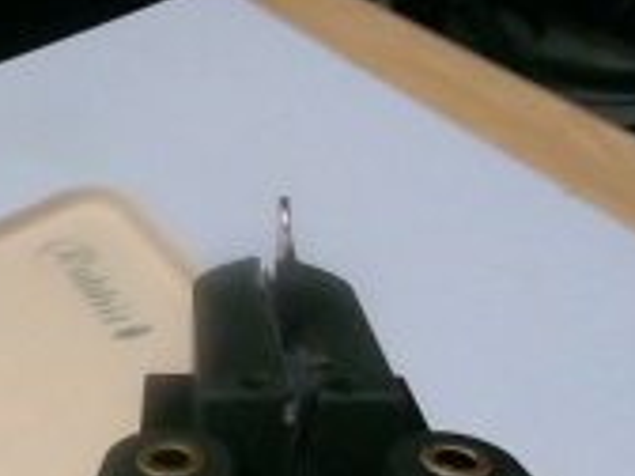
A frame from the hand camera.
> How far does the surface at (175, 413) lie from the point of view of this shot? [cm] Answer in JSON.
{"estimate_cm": 8.6}
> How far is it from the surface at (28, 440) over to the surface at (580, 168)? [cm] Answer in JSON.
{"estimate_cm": 37.3}
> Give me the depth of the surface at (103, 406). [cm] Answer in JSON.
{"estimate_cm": 38.5}
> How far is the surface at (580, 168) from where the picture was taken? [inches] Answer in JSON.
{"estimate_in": 21.6}
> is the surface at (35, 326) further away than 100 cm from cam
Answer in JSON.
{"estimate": false}
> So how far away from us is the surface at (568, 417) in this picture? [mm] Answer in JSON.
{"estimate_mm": 383}
